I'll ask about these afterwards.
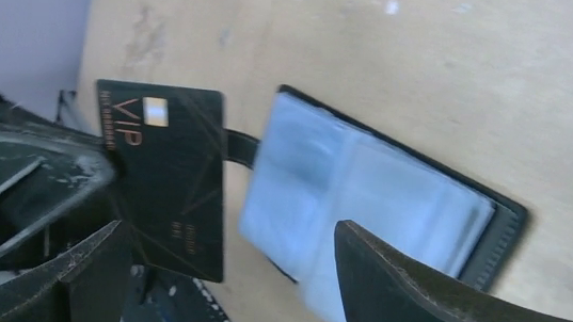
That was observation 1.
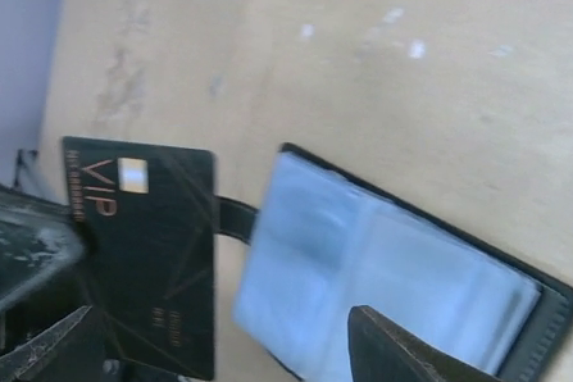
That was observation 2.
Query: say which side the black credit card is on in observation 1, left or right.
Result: left
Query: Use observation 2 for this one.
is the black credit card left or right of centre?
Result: left
